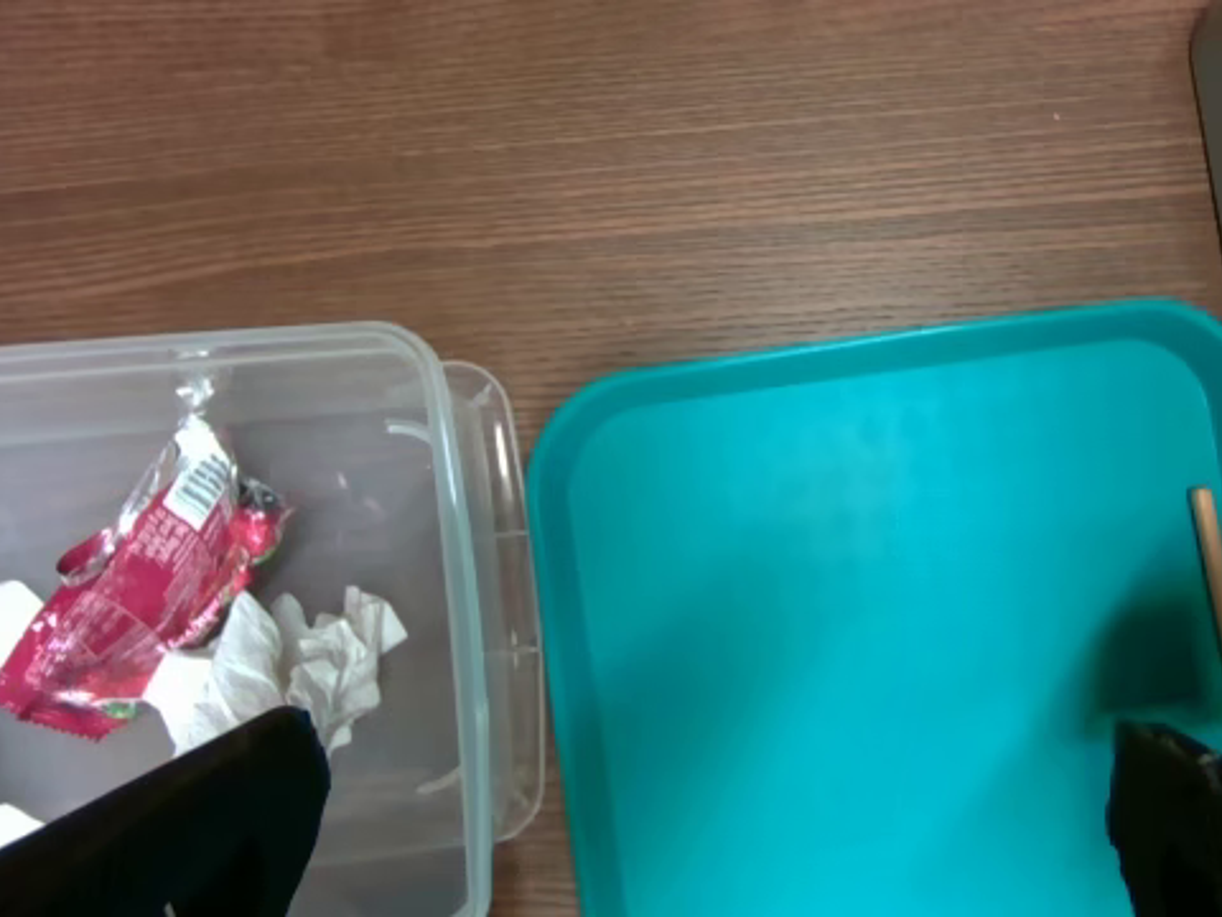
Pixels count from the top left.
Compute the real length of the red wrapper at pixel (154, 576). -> Around 11.9 cm.
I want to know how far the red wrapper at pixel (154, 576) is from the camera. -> Around 29.7 cm.
